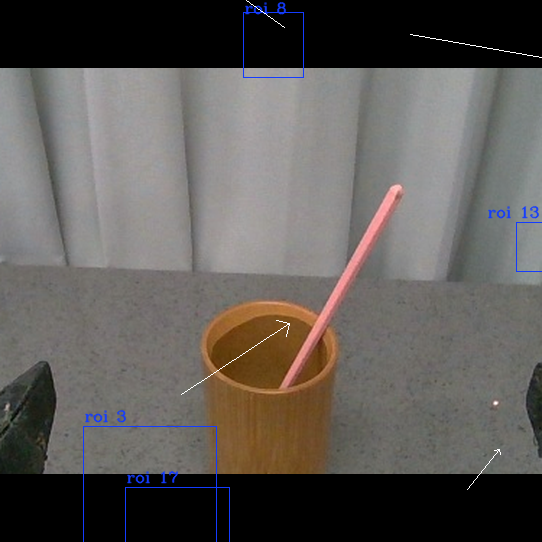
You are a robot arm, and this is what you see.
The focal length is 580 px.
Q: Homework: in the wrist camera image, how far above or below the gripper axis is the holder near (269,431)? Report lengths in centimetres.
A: 18.3 cm down
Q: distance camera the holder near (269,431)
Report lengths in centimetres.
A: around 32.6 cm
